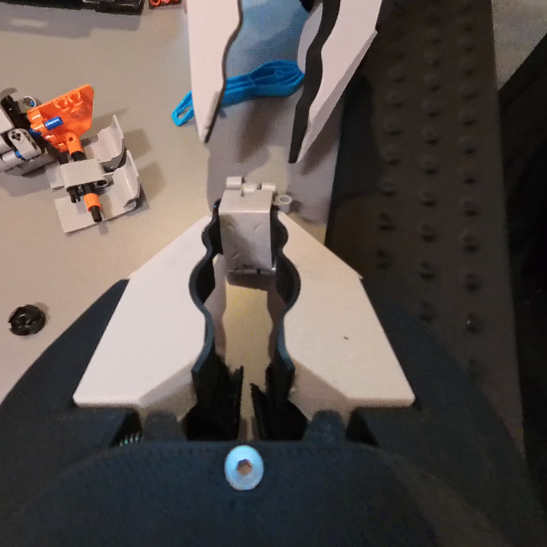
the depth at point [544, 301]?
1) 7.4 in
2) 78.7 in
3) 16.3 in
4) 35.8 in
1

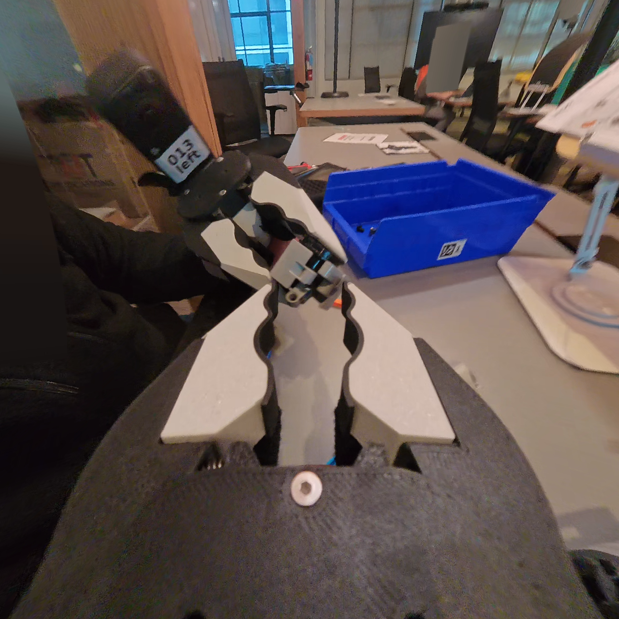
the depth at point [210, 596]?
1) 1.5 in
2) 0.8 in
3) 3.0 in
1

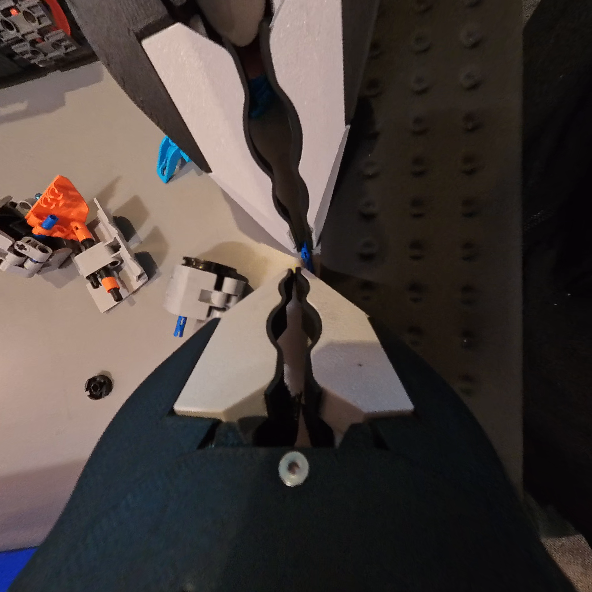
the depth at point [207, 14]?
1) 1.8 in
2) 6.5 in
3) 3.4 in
3

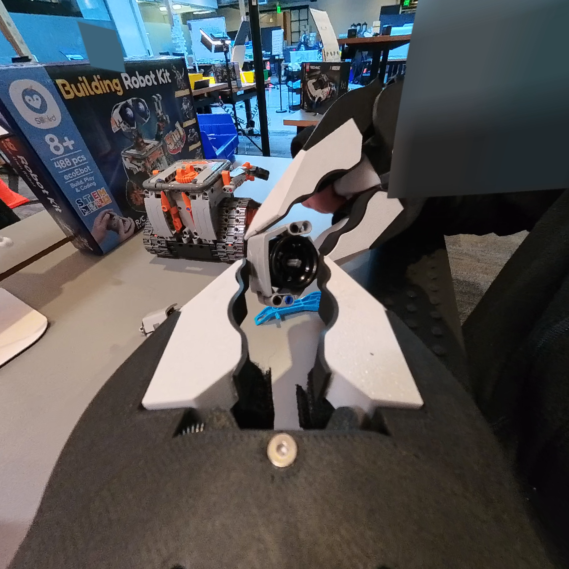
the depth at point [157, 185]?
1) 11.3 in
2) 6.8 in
1

